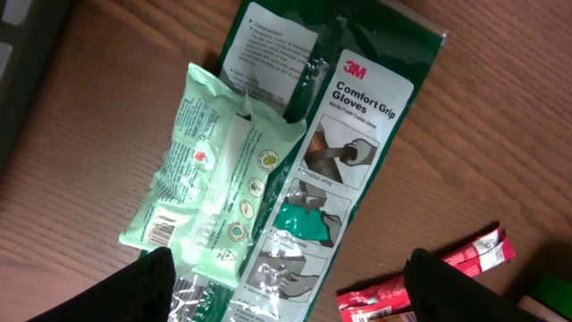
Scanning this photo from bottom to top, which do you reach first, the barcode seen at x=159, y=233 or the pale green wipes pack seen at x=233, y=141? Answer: the barcode
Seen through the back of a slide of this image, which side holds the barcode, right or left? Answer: right
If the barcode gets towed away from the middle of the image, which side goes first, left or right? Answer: left
